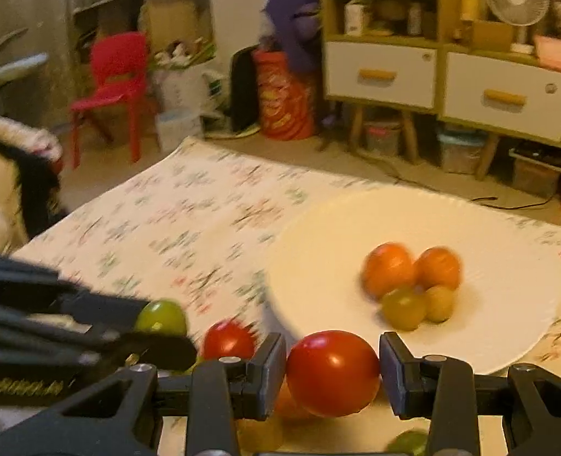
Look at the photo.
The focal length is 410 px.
Q1. What is the depth value of the point at [336, 439]? I need it in inches. Digits only.
A1. 8.2

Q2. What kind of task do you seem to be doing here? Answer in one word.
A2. Sorting

Q3. The red tomato near [331, 373] — depth? I need it in inches. Digits only.
A3. 5.2

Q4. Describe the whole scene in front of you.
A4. A gripper is at a table with a floral-patterned cloth, with a shiny red tomato between its black fingers and more small red and green round items nearby. A large white plate on the table holds a few orange and greenish round items. In the background there are a red chair, a red bucket-like container and a wooden cabinet with white drawers.

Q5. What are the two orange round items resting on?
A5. They are resting on the large white plate.

Q6. please estimate depth for the point at [236, 104]
I need it in inches. Digits only.
A6. 59.6

